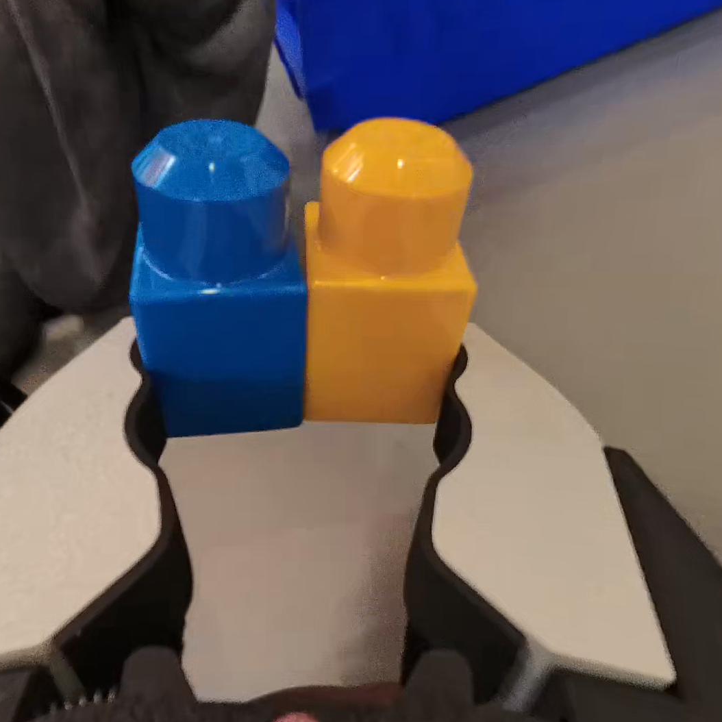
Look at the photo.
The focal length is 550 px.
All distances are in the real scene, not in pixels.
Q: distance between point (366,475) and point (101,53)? 19.5 centimeters.
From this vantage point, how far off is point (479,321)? 23.4 centimeters.
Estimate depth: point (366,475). 19.9 centimeters.
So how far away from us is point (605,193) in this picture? 26.4 centimeters.
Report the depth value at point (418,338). 10.7 centimeters.
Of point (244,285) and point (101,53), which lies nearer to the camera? Point (244,285).
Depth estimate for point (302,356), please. 10.6 centimeters.
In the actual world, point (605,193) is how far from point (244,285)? 22.1 centimeters.
